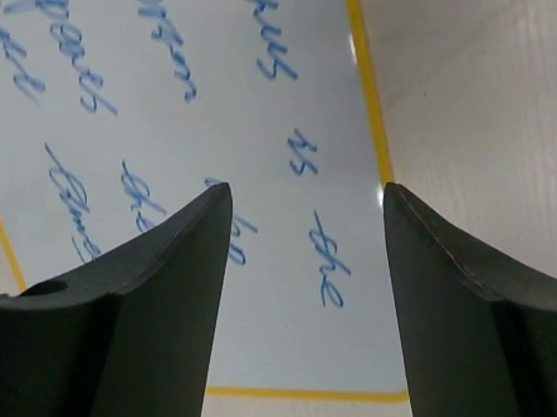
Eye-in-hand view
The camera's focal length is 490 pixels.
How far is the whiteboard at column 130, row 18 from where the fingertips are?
17.0 centimetres
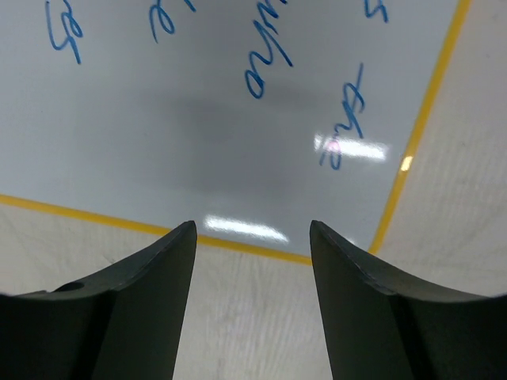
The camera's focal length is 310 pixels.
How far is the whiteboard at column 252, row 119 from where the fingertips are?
6.9 centimetres
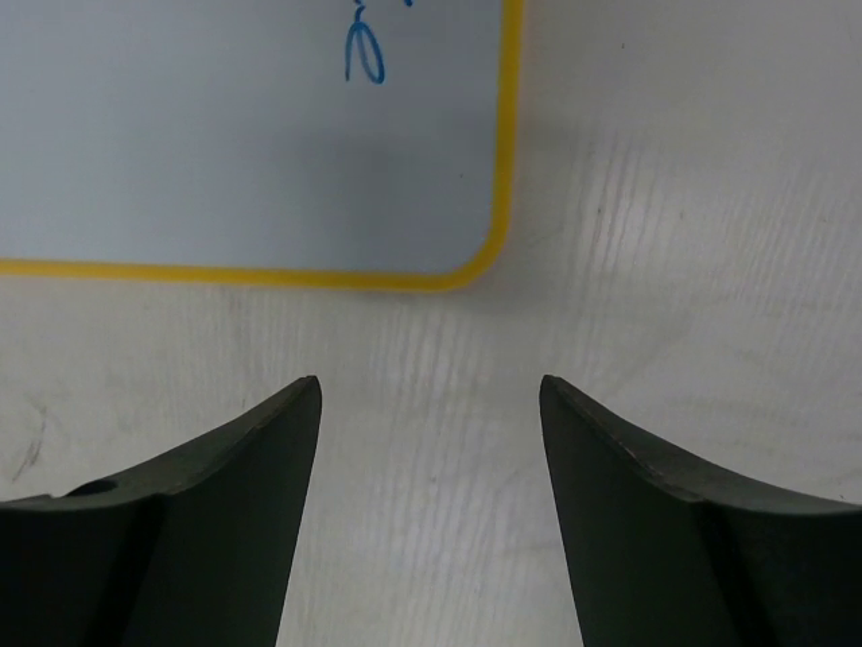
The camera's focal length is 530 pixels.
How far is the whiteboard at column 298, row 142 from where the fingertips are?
9.3 centimetres
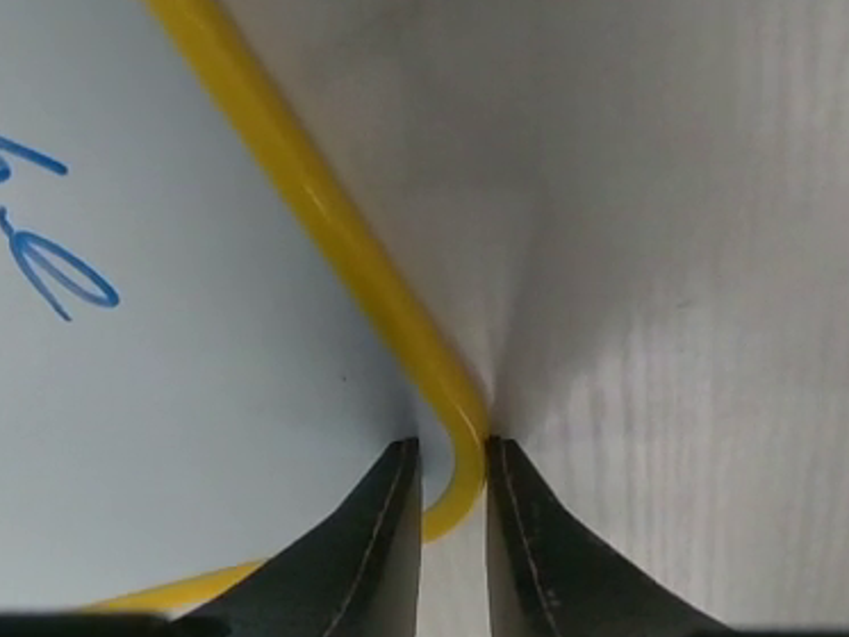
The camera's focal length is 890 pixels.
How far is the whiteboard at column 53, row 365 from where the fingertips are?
7.1 centimetres
